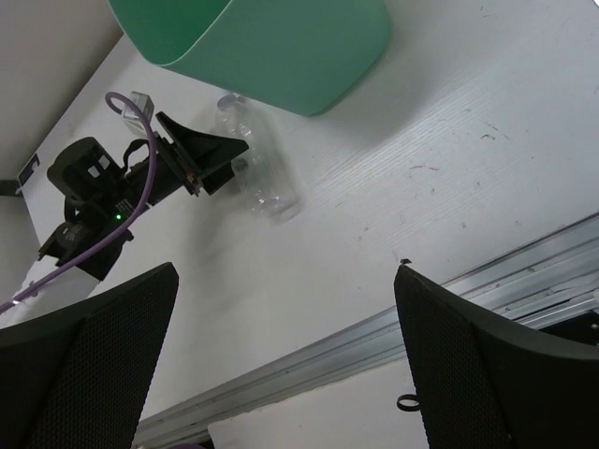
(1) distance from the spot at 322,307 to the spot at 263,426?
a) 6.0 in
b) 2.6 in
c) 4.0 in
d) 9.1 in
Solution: d) 9.1 in
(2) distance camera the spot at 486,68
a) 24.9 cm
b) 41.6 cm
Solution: b) 41.6 cm
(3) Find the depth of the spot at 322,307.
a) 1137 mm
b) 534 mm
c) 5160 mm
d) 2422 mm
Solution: b) 534 mm
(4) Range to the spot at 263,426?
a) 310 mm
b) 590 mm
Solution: b) 590 mm
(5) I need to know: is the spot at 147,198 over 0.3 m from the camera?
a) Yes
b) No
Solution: a) Yes
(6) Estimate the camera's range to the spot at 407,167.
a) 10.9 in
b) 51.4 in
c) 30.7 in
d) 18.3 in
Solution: d) 18.3 in
